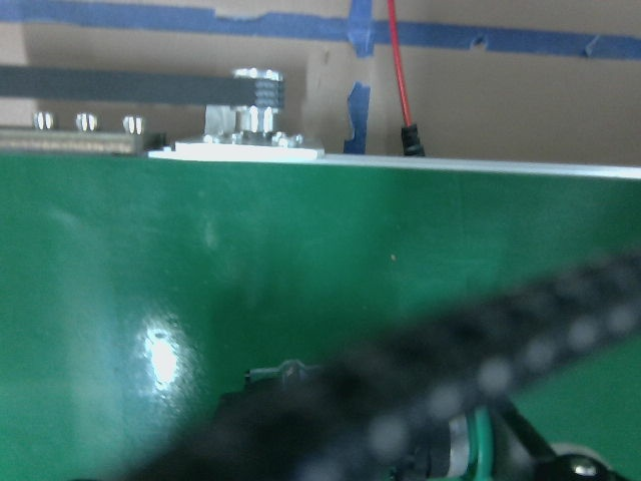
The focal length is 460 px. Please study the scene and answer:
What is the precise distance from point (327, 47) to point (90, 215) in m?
0.122

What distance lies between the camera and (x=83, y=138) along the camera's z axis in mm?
144

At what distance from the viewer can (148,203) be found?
14.8 centimetres

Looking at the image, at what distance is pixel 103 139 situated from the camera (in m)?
0.144

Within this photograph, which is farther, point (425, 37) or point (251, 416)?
point (425, 37)

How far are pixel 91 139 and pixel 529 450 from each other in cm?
15.0

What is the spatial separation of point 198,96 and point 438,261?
0.101 metres

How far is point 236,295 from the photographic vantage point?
159mm

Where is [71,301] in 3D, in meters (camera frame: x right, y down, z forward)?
(-0.084, 0.020, 0.155)

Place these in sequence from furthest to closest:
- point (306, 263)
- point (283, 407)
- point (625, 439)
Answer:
point (625, 439) > point (306, 263) > point (283, 407)

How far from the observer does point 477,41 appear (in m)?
0.206

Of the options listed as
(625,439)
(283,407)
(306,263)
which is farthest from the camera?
(625,439)

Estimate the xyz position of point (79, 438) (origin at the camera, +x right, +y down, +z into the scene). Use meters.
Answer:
(-0.089, 0.072, 0.170)

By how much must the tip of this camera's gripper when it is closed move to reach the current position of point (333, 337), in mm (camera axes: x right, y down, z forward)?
(-9, -24, 5)

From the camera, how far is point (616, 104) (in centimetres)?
21.7

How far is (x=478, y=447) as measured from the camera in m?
0.146

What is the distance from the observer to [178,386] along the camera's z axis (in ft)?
0.547

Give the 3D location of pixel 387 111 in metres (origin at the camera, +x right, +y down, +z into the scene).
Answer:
(0.029, -0.060, 0.213)

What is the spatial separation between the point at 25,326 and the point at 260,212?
8.9 cm

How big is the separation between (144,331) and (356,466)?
0.085 meters

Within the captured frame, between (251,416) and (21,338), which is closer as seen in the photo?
(251,416)

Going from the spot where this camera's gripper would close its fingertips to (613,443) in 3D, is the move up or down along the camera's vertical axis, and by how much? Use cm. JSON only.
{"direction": "down", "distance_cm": 2.2}

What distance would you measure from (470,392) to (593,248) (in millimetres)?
74

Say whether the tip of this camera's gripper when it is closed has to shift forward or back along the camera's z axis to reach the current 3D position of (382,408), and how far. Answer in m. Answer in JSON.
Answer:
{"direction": "back", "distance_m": 0.038}

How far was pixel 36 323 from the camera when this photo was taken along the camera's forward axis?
6.16 inches

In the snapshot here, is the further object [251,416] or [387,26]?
[387,26]

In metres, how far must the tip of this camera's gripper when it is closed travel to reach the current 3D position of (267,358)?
0.036
